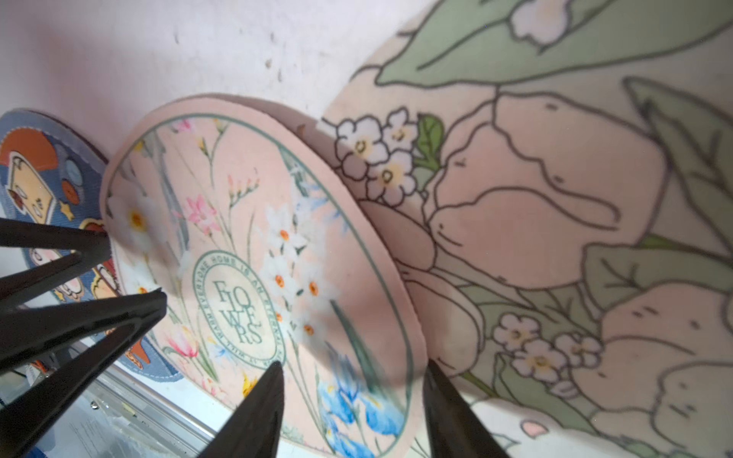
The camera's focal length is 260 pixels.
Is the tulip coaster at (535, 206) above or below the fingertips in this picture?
The tulip coaster at (535, 206) appears above the fingertips in the picture.
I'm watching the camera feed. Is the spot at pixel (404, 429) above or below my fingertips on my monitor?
In the photo, the spot at pixel (404, 429) is below the fingertips.
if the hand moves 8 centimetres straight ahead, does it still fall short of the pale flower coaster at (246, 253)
no
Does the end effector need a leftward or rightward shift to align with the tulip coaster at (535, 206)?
It's right for the tulip coaster at (535, 206).
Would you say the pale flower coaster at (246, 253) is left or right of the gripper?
Going by the photo, left.
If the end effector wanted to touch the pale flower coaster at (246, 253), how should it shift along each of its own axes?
It's 4.9 centimetres to the left, 2.9 centimetres up and 3.2 centimetres forward.
